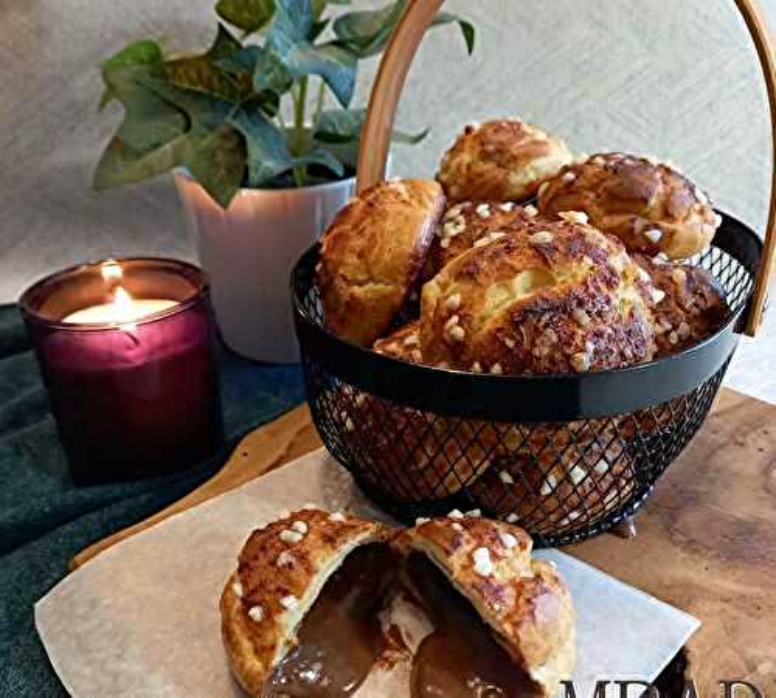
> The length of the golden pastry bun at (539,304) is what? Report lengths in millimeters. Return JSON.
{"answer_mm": 95}
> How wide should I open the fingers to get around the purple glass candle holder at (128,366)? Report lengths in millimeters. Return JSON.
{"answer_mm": 88}
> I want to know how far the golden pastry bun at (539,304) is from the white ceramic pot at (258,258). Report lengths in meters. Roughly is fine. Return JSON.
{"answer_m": 0.29}
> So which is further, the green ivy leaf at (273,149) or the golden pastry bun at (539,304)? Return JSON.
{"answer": "green ivy leaf"}
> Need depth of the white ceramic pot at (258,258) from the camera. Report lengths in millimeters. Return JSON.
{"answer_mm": 891}
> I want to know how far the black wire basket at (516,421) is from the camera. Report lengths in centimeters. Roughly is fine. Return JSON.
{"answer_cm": 64}
